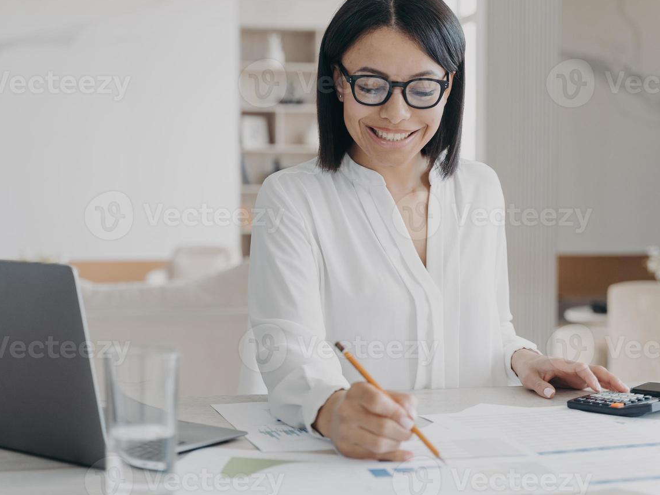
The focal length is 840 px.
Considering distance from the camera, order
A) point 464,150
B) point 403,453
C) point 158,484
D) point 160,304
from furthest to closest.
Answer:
point 464,150 > point 160,304 > point 403,453 > point 158,484

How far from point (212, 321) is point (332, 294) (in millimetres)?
1231

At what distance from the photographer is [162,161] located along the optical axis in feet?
22.0

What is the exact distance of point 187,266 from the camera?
5.99 metres

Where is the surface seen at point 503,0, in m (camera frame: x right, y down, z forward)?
(0.68, -0.97, 3.32)

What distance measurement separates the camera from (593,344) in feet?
14.1

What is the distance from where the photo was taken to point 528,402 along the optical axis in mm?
1328

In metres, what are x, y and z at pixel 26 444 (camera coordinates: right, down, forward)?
(-0.37, 0.24, 1.02)

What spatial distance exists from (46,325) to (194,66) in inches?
238

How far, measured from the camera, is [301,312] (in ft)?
4.47

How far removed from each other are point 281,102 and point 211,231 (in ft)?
3.95

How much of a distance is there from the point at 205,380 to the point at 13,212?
429 cm

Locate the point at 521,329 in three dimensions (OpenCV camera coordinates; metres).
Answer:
(0.75, 0.32, 3.36)

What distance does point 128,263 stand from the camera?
6592 mm

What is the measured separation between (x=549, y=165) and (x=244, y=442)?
254cm

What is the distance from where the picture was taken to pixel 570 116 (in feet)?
21.9

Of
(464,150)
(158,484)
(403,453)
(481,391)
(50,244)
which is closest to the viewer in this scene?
(158,484)

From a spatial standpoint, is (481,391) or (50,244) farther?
(50,244)

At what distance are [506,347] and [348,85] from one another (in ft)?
1.91

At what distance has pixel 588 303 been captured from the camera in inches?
248

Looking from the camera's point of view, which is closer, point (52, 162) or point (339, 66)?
point (339, 66)

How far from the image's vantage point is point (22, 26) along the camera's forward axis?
647 cm

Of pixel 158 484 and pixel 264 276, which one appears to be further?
pixel 264 276
